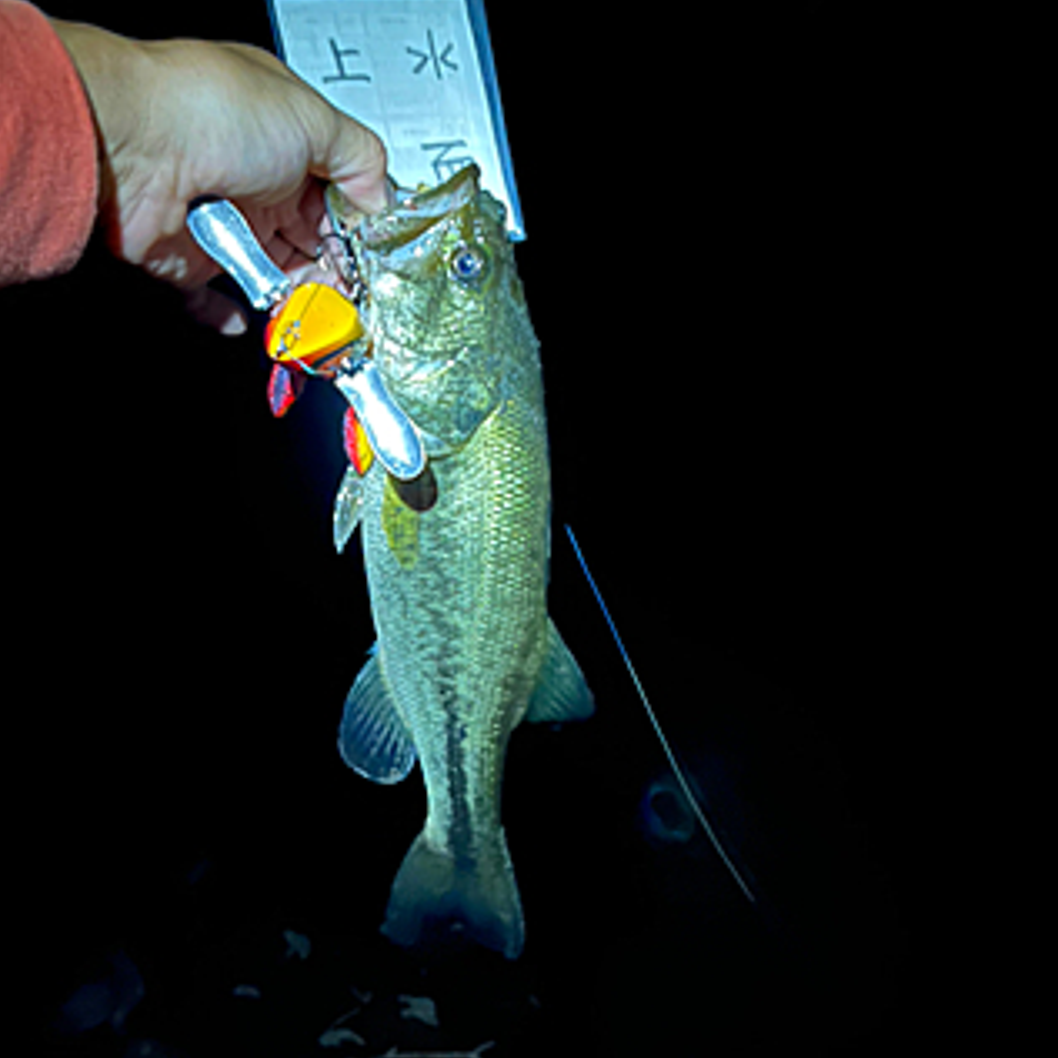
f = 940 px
Which sits further from the lens, pixel (x=141, y=312) or the fish at (x=455, y=552)? Answer: pixel (x=141, y=312)
For the log: distance between the fish at (x=455, y=552) and pixel (x=472, y=745)? (in cm) Roughly is fine. Number only. Answer: 9
Pixel (x=438, y=605) closer than 20 centimeters to the lens? Answer: No
Which is more close to camera, pixel (x=472, y=745) or pixel (x=1006, y=298)? Answer: pixel (x=472, y=745)
